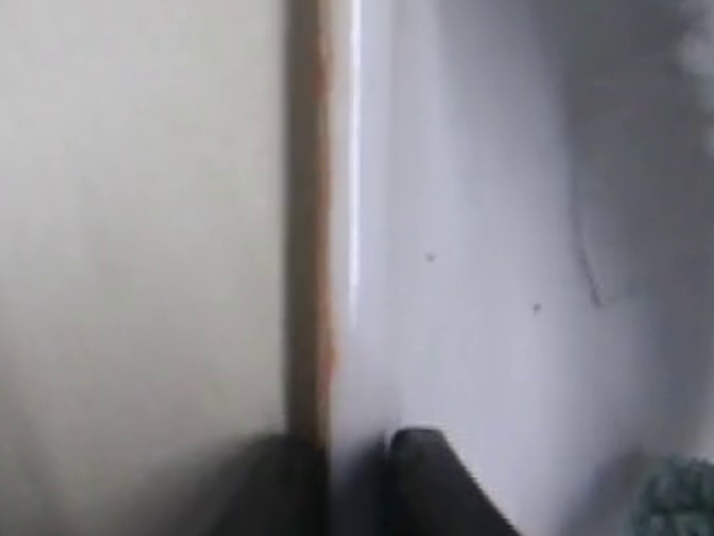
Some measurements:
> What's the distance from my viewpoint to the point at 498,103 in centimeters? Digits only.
11.5
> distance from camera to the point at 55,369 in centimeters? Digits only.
9.6
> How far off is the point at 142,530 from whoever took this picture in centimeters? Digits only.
10.5
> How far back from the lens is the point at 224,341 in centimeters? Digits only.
10.4
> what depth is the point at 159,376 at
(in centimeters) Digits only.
10.2
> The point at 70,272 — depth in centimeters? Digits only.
9.5
